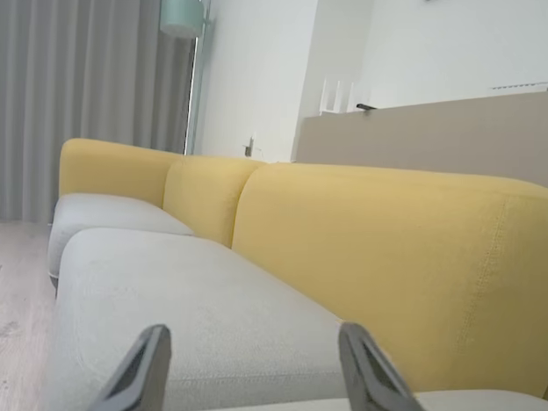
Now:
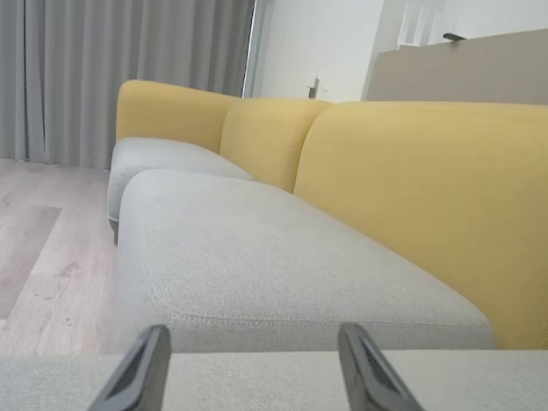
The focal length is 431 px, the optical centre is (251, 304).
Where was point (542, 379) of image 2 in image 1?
out of view
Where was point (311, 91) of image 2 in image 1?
[246, 150]
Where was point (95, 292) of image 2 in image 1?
[34, 351]
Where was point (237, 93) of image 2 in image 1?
[179, 149]
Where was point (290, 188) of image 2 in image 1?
[228, 243]
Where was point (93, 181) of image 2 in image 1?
[35, 235]
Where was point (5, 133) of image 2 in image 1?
out of view
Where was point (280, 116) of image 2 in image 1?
[216, 175]
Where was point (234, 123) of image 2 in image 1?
[176, 179]
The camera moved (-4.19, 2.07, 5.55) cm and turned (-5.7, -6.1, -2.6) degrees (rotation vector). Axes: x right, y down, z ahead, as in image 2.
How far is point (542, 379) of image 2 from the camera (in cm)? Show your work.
In image 1: out of view, so can't triangulate
Depth ≈ 40.8 cm
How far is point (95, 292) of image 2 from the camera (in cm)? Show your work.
In image 1: (34, 351)
Lens distortion: small
Without the rotation = (34, 351) rotated by (5.7, 6.1, 2.6) degrees = (89, 298)
Disparity in x = 89 − 95 = -6 px, too small to triangulate
Depth ≈ 128.2 cm
